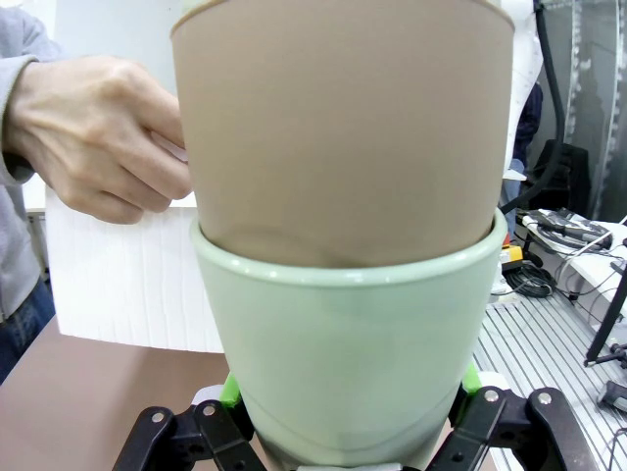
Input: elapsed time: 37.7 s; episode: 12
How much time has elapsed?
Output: 37.7 s
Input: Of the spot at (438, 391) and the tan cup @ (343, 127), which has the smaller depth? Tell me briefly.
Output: The tan cup @ (343, 127) is the nearer one.
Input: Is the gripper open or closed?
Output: The gripper is open, with its fingers spread around a cup.
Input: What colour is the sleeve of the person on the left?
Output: The sleeve is light grey.
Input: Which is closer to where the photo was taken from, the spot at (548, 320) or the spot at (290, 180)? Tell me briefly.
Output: the spot at (290, 180)
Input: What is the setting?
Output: A cluttered lab or workshop
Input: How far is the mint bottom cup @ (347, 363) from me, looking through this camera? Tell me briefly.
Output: Somewhere near 71mm.
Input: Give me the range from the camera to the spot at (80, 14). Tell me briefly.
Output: Approximately 1331mm.
